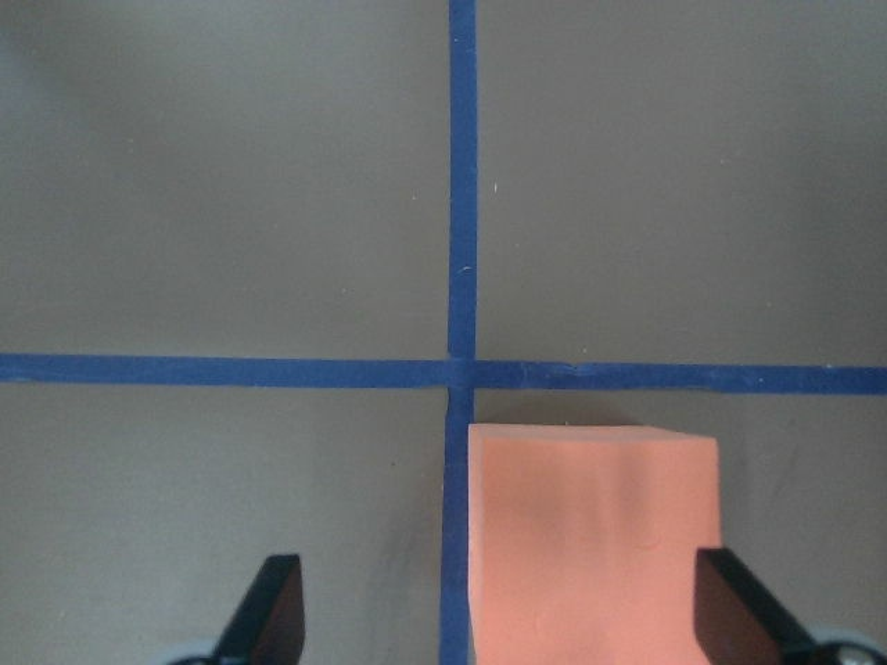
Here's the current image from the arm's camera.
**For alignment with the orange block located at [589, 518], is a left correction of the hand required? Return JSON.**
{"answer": false}

